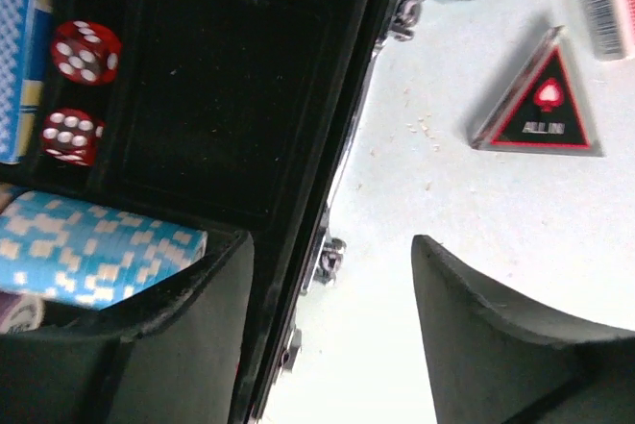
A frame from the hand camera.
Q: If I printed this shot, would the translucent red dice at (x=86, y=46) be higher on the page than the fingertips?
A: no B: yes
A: B
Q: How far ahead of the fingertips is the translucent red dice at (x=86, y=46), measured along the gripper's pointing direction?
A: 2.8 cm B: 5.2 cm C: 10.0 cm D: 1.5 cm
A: B
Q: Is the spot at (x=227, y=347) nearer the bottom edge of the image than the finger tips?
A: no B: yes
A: B
